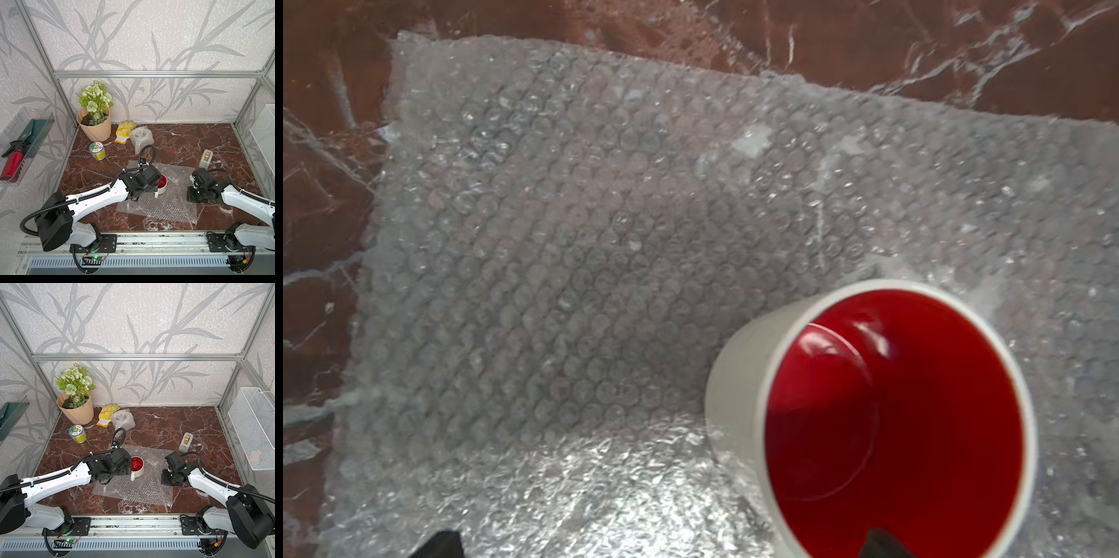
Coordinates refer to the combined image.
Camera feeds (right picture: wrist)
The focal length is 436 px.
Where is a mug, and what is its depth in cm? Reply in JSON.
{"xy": [896, 430], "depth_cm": 18.4}
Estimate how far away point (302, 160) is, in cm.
19.7
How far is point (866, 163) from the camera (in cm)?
22.2
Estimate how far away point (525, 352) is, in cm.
19.6
